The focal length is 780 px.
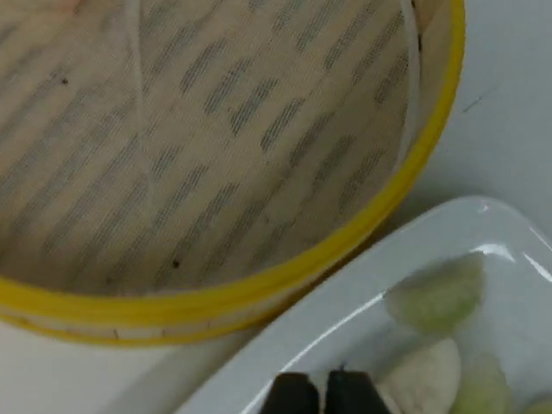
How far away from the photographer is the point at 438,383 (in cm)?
32.1

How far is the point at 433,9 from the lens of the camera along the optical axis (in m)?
0.330

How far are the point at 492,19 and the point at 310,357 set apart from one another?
20.0cm

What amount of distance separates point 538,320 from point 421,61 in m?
0.125

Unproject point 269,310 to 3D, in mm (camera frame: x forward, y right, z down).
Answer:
(308, -3, 41)

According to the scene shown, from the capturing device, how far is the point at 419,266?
1.116ft

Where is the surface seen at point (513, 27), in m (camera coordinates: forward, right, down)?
(0.400, 0.121, -0.091)

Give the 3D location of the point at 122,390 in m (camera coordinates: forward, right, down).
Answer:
(0.311, -0.061, 0.073)

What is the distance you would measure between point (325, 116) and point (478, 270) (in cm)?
10.0

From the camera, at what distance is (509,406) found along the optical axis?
32.4cm

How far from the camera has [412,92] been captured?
13.03 inches

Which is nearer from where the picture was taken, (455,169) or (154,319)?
(154,319)

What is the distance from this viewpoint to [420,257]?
0.341m

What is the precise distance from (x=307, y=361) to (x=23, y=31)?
0.171 meters

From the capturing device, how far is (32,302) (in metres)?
0.247

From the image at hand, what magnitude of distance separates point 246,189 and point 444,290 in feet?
0.333

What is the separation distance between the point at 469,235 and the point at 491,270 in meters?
0.019

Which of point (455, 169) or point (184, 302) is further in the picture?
point (455, 169)

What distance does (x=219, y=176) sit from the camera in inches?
12.07

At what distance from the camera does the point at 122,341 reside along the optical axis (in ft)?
1.034

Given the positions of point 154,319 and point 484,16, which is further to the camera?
point 484,16
